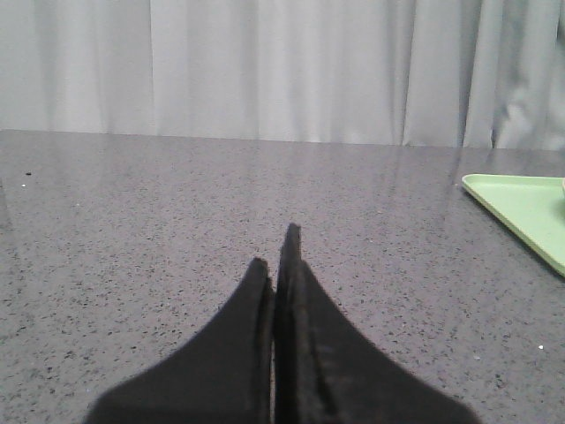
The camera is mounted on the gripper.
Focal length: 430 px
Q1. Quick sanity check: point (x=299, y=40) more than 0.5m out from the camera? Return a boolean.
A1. True

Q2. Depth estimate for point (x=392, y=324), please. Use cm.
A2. Approximately 28cm.

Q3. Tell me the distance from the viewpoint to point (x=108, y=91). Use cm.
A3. Approximately 74cm.

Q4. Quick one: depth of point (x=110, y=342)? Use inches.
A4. Approximately 10in.

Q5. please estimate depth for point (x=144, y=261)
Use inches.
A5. Approximately 13in.

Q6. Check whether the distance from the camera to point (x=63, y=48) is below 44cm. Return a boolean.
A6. False

